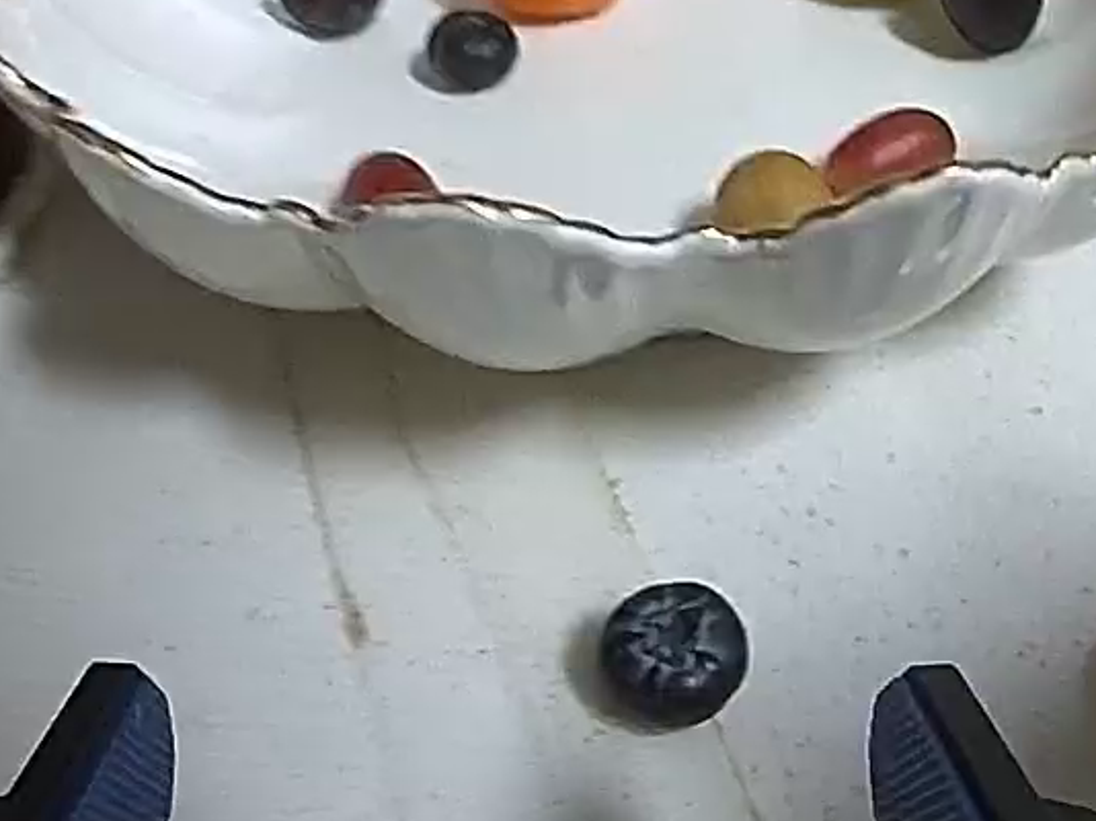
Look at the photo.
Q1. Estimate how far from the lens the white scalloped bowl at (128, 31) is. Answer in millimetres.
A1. About 275 millimetres from the camera.

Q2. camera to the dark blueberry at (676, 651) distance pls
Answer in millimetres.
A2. 177 millimetres or so.

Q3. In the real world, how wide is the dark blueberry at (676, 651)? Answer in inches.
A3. roughly 0.8 inches

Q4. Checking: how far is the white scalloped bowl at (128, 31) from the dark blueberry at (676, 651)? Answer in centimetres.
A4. Somewhere around 18.9 centimetres.

